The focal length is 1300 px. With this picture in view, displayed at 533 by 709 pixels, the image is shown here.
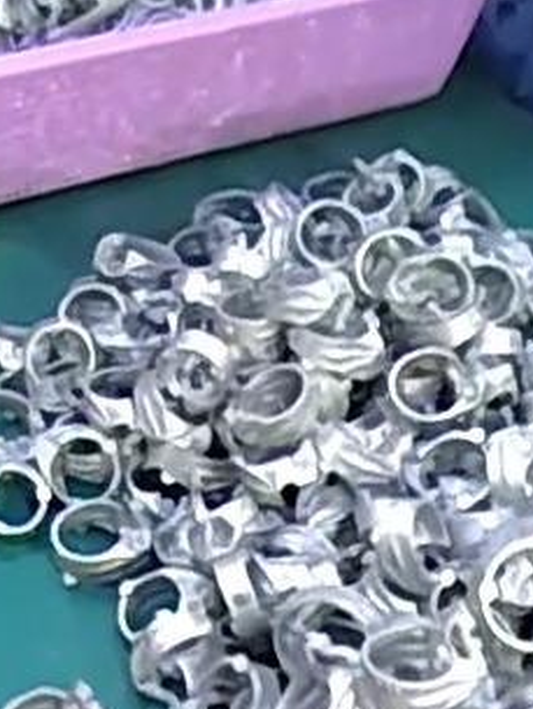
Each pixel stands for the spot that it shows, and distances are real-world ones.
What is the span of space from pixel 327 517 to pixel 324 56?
23.3 cm

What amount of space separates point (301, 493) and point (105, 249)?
13.1 centimetres

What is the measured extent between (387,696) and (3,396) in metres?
0.18

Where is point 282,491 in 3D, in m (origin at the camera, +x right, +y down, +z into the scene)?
(0.005, 0.040, 0.376)

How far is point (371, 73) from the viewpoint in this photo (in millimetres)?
557

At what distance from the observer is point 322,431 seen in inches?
14.99

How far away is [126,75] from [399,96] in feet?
0.42

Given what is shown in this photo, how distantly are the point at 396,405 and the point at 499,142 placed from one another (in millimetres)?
221

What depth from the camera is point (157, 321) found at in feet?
1.46

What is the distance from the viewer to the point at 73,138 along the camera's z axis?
1.695 ft

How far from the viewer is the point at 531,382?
1.360 feet

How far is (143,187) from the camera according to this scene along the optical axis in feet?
1.77

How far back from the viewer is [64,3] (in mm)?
579

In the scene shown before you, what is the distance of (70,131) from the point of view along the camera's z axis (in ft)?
1.70

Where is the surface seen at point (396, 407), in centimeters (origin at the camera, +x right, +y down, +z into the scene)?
(4.0, 1.7, 40.4)

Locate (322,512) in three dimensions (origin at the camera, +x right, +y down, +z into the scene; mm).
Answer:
(16, 46, 380)

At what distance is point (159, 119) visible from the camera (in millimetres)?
527
